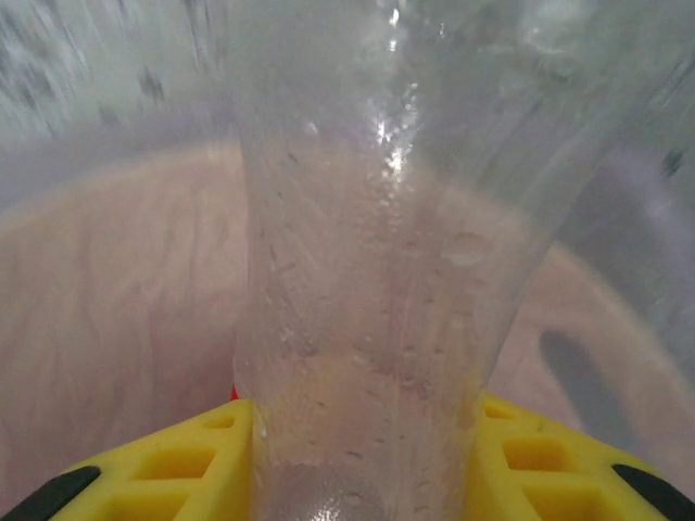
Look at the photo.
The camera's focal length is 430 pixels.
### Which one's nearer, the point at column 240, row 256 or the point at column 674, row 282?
point at column 674, row 282

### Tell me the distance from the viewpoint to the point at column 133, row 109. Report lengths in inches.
9.2

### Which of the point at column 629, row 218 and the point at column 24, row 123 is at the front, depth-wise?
point at column 629, row 218

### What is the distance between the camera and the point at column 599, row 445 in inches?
2.6

